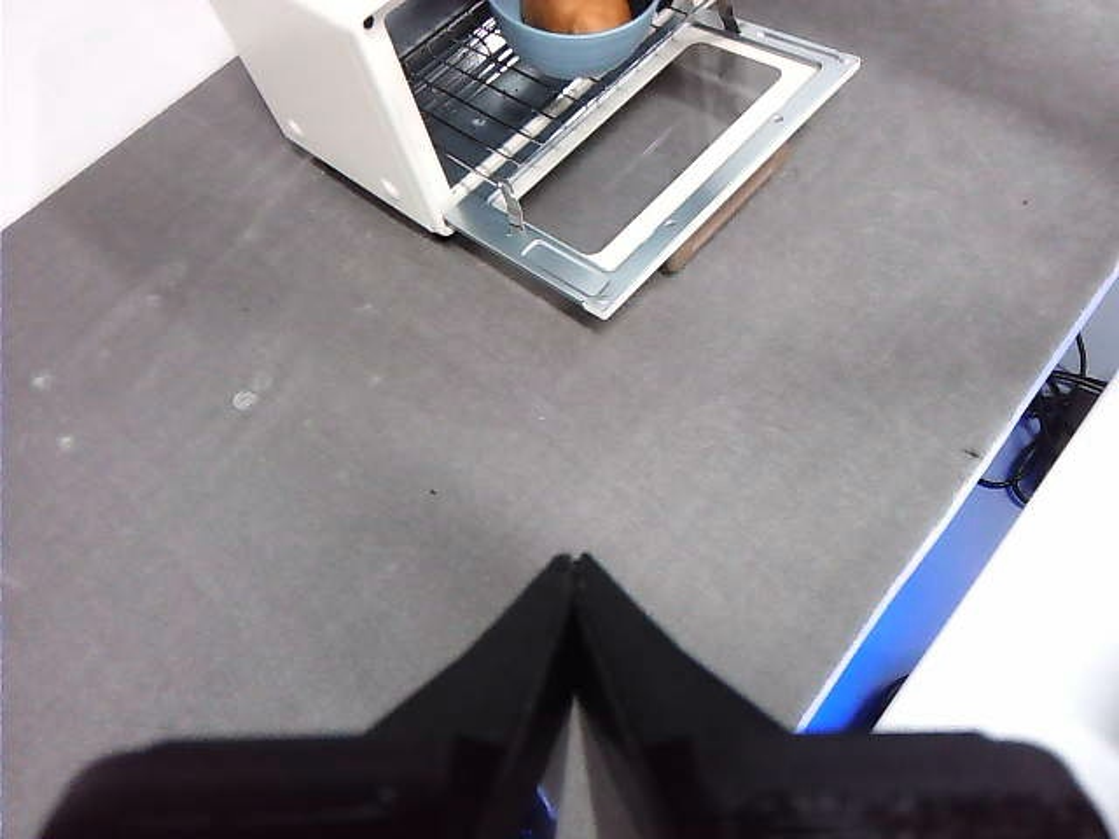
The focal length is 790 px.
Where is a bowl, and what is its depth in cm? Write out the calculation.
Pixel: (562, 56)
Opposite edges: (506, 40), (642, 40)
Size in the image = 642 - 506 = 136 px
Actual size: about 9.6 cm
Distance = focal length * actual size / size in the image = 790 * 9.6 / 136 = 55.8 cm
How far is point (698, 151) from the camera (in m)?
0.629
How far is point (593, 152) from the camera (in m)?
0.647
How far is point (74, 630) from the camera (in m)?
0.506
